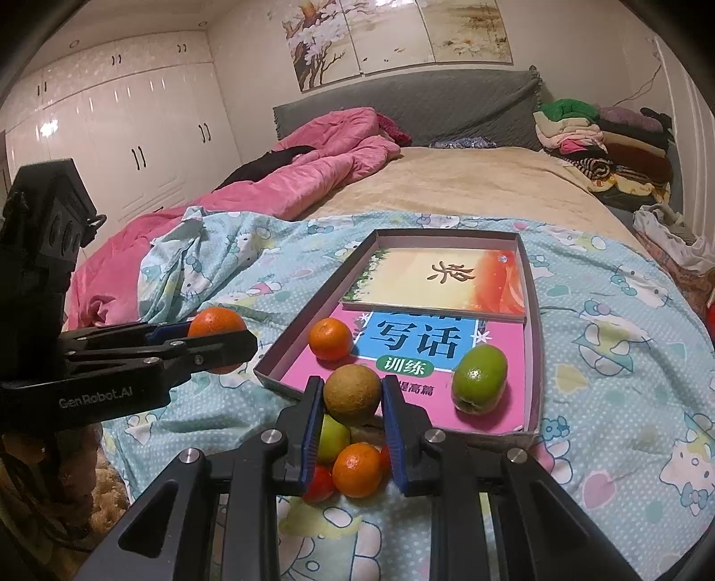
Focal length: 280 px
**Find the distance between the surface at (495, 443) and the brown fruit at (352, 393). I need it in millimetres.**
106 millimetres

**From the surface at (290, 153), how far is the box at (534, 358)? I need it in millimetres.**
1582 millimetres

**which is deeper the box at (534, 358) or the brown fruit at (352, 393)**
the box

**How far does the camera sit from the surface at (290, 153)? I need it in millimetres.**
1343 millimetres

